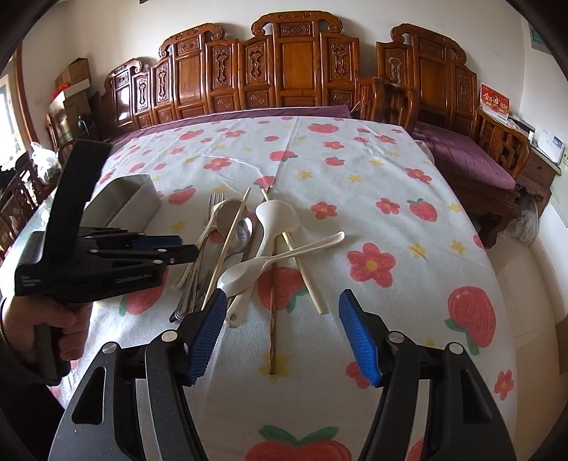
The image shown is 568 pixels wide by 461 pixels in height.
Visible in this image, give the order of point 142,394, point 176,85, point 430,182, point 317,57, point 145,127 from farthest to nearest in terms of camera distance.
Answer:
point 145,127
point 176,85
point 317,57
point 430,182
point 142,394

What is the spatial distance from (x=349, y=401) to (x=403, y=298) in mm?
112

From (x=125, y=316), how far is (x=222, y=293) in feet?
0.578

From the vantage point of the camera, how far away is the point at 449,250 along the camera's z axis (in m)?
0.222

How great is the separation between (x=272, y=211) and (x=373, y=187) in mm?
177

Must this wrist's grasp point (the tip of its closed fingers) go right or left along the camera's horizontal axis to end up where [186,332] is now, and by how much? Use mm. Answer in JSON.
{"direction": "left", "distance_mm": 40}

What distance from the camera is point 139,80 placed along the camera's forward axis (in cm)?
106.7

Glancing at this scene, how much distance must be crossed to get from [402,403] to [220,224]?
0.846 ft

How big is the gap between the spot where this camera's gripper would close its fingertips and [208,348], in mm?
59

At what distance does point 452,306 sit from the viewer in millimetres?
173

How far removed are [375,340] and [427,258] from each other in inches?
7.71

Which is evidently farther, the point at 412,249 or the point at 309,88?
the point at 309,88

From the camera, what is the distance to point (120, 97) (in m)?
1.150

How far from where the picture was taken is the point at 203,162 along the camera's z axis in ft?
1.364

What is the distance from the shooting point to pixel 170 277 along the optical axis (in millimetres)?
225

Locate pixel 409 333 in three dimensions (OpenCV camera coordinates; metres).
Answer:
(0.116, 0.087, 0.164)

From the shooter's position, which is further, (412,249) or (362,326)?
(412,249)

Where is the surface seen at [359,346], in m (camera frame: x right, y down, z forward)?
(0.035, 0.049, 0.087)

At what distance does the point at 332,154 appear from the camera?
1.303 feet

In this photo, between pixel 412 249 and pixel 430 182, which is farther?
pixel 430 182

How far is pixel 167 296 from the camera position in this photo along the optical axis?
20.8cm

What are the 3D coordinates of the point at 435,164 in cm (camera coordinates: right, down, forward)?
(54.8, -26.9, 61.5)

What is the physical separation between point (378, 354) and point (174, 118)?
1671 millimetres

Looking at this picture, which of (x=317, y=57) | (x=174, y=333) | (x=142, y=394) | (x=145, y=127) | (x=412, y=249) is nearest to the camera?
(x=174, y=333)

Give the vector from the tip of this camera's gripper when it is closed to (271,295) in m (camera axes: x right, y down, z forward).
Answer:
(-0.012, 0.017, 0.074)

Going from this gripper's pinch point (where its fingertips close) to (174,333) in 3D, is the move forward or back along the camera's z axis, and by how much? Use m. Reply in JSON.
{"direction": "back", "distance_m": 0.056}

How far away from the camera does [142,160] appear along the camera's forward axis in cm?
48.7
